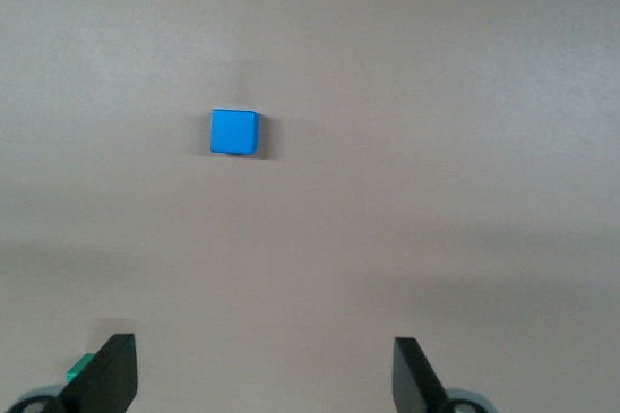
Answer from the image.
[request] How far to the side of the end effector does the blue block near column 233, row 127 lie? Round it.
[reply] Roughly 6 centimetres left for the blue block near column 233, row 127.
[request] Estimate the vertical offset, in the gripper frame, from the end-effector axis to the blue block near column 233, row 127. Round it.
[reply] The up/down offset of the blue block near column 233, row 127 from the tool axis, in the end effector's frame, is 9 centimetres up.
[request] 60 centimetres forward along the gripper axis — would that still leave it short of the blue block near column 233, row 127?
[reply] no
